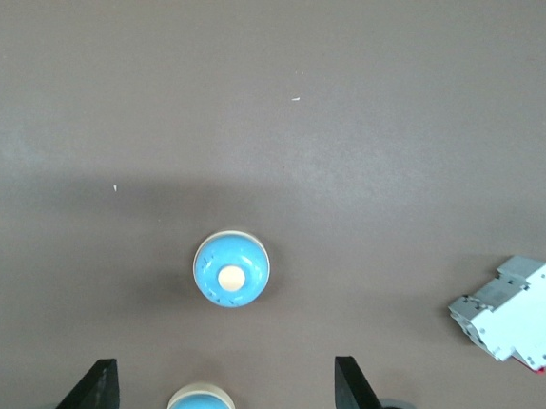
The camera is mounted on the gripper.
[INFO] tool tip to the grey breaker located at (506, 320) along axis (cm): 12
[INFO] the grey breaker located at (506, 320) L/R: right
